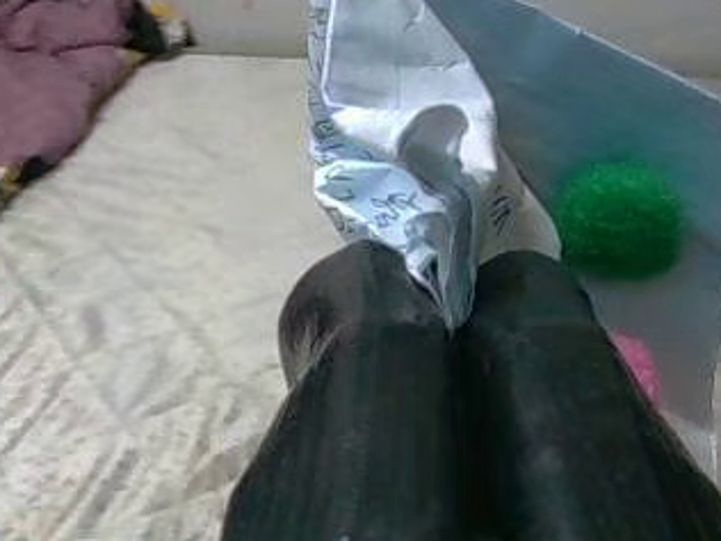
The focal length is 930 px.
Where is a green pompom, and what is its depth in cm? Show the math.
Pixel: (621, 213)
Edge pixels: (620, 163), (620, 277)
Apparent span = 277 − 163 = 114 px
Actual span ≈ 1.7 cm
Distance = focal length × actual span / apparent span = 930 × 1.7 / 114 = 13.9 cm
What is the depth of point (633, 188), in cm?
13.2
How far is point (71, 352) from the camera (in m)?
0.764
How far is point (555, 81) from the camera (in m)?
0.129
